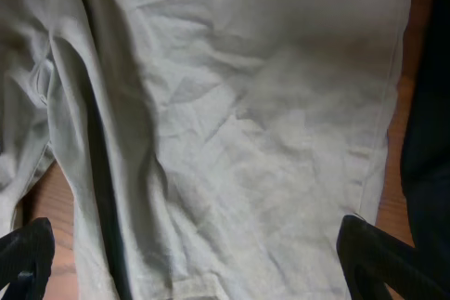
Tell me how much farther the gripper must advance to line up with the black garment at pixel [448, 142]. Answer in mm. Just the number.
104

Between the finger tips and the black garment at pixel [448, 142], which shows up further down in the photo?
the finger tips

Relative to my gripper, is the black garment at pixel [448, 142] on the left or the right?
right

